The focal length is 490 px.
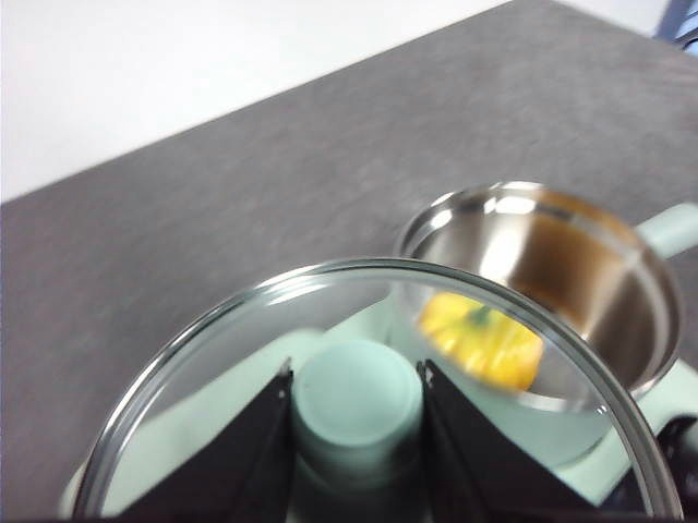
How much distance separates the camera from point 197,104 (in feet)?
1.979

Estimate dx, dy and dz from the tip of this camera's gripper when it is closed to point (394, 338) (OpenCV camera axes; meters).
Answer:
(0.013, -0.001, 0.063)

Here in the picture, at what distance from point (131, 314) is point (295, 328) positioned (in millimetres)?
305

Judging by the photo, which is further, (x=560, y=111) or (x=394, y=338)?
(x=560, y=111)

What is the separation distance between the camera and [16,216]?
510 millimetres

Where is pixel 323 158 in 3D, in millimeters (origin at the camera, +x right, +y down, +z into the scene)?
(-40, -122, 581)

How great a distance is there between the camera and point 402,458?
102 mm

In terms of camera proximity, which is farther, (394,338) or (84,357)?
(84,357)

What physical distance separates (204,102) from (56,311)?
305mm

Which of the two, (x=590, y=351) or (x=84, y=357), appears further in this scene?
(x=84, y=357)

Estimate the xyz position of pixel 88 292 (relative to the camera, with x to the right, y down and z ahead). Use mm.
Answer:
(-240, 27, 446)

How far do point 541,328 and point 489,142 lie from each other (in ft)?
1.580

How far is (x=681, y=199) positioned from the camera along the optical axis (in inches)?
21.09

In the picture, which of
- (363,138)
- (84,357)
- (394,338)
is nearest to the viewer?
(394,338)

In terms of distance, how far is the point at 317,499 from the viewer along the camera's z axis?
0.105 metres

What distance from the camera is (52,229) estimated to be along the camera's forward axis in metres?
0.497

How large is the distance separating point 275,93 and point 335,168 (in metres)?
0.178

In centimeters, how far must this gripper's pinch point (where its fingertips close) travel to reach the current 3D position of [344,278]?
6.7

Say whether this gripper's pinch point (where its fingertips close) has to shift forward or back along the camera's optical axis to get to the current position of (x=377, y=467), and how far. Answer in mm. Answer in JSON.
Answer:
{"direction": "back", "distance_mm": 23}

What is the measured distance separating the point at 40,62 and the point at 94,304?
237 millimetres

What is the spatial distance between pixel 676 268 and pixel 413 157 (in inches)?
11.51

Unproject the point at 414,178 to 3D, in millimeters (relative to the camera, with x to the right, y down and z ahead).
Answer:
(66, -96, 561)

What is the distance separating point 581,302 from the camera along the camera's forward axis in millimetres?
330

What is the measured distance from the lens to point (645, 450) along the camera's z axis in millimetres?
137

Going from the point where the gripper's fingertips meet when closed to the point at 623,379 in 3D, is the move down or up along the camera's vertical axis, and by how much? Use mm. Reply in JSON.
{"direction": "down", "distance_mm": 34}

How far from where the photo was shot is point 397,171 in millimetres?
568

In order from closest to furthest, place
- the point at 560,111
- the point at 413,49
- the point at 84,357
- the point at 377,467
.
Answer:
the point at 377,467 → the point at 84,357 → the point at 560,111 → the point at 413,49
